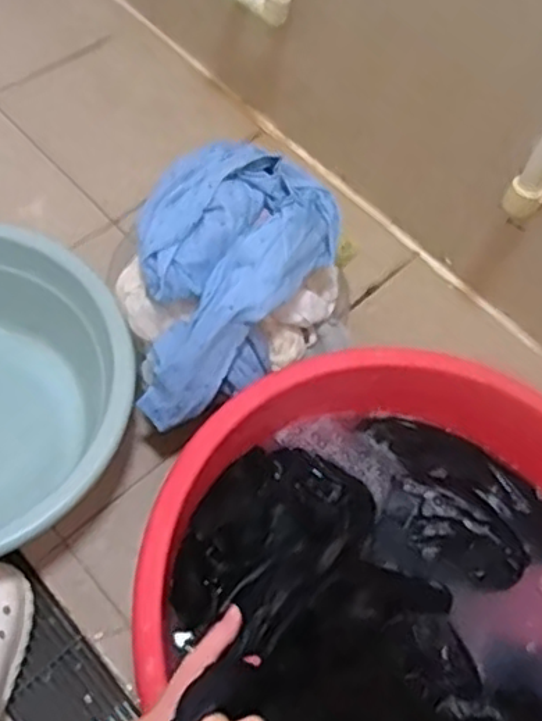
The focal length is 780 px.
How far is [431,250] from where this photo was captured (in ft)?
3.768

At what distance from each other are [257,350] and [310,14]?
0.520 m

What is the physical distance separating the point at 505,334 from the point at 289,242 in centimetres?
44.7

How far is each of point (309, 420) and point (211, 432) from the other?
0.151 meters

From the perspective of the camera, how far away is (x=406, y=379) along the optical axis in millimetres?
832

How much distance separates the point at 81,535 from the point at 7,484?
204 millimetres

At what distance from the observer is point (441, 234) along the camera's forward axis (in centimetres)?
112.4

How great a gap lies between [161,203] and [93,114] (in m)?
0.578

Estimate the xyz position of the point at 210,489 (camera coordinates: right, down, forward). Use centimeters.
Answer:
(-6.1, 12.8, 79.2)

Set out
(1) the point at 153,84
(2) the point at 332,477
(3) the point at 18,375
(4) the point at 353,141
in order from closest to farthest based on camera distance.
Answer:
(2) the point at 332,477
(3) the point at 18,375
(4) the point at 353,141
(1) the point at 153,84

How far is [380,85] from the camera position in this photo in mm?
1026

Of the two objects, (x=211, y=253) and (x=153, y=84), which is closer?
(x=211, y=253)

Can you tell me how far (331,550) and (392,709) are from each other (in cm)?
16.2

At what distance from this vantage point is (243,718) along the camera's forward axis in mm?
494

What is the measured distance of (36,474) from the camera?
1.045m

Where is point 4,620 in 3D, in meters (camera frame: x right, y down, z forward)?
(-0.265, 0.257, 0.786)

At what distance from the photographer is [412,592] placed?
78.9 cm

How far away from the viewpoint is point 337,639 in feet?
2.279

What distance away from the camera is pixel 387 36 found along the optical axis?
96.3 cm

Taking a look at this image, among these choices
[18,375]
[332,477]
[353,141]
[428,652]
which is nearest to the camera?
[428,652]

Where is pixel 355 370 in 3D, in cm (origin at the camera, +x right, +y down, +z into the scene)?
(8.7, 0.9, 81.8)

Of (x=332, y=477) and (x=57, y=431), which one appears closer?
(x=332, y=477)

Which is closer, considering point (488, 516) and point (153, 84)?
point (488, 516)
